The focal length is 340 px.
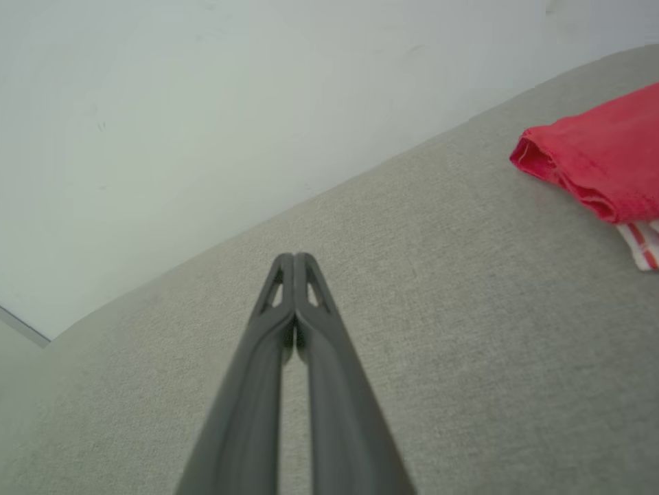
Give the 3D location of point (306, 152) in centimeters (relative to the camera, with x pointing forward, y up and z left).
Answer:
(64.2, 18.4, 4.5)

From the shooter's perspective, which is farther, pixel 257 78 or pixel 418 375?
pixel 257 78

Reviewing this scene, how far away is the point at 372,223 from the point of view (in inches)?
13.21

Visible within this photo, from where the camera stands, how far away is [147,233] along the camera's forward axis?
747 millimetres

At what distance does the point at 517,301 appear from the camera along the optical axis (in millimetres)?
208

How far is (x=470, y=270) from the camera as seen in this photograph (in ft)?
0.781

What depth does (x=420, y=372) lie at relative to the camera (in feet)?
0.662

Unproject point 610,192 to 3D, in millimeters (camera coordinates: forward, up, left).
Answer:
(184, 28, -145)

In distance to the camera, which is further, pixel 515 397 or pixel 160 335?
pixel 160 335

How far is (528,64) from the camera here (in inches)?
22.01

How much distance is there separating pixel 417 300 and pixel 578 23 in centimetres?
56.8

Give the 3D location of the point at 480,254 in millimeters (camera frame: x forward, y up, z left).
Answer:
(245, -4, -104)

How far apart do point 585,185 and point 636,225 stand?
0.118ft

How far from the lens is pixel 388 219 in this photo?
1.073 feet

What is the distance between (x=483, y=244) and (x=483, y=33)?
452mm

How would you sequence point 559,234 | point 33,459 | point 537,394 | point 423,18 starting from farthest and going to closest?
point 423,18, point 33,459, point 559,234, point 537,394

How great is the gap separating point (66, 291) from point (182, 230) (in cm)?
46.0

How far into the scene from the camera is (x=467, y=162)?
340 mm

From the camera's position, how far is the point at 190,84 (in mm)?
572

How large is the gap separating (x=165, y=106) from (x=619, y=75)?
648 mm

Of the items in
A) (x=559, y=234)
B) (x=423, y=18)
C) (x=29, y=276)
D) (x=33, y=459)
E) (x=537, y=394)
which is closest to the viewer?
(x=537, y=394)

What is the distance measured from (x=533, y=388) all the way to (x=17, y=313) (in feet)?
4.367

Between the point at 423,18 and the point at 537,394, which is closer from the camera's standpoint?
the point at 537,394
